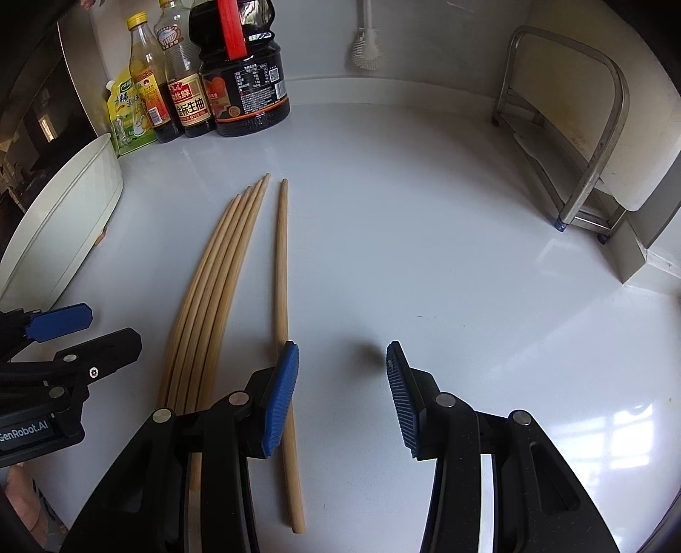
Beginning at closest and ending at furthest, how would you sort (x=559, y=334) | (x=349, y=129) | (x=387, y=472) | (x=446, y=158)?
(x=387, y=472) < (x=559, y=334) < (x=446, y=158) < (x=349, y=129)

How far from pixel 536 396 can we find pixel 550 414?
1.6cm

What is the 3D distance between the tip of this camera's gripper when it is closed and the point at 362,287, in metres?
0.044

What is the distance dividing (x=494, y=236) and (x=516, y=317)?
0.065 metres

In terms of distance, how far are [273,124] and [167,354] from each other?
0.920 feet

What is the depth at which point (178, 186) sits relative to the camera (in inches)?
8.73

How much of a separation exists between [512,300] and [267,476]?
0.171 meters

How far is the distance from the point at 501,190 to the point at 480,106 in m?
0.187

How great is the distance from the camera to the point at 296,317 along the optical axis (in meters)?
0.142

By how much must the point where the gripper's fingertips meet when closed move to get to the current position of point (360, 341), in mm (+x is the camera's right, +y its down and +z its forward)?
(8, -10, 4)

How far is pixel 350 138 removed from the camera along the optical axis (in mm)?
239

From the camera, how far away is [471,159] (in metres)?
0.218

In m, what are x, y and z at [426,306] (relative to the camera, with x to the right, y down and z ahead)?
(0.047, 0.009, 0.141)

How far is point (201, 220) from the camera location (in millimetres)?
188

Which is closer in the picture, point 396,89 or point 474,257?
point 474,257

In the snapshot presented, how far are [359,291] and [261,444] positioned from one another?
0.100 metres

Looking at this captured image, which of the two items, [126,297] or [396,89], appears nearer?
[126,297]

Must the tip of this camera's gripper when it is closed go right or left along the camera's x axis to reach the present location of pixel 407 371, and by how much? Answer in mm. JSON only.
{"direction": "right", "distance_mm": 24}

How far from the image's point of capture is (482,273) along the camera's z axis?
15.0 centimetres

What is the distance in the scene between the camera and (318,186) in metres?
0.197

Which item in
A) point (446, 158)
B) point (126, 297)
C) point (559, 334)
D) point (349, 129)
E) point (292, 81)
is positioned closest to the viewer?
point (559, 334)

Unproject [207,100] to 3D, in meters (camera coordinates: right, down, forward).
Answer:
(-0.182, -0.256, 0.247)

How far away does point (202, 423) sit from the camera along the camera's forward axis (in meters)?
0.068

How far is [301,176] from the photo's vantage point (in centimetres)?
20.6

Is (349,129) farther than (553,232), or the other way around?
(349,129)

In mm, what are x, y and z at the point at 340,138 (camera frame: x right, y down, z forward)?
(-2, -158, 240)

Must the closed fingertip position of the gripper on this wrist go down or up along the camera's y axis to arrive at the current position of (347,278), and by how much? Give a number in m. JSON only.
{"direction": "up", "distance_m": 0.043}
